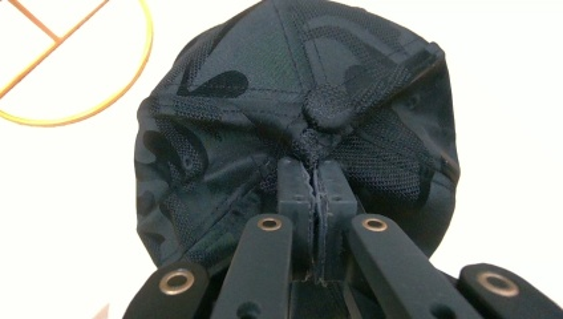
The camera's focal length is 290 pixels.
**Question:** Locate a black cap with one point.
**Answer:** (x=292, y=105)

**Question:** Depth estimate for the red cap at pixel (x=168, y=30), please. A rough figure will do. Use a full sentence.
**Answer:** I can't answer that: there isn't a red cap in the photo.

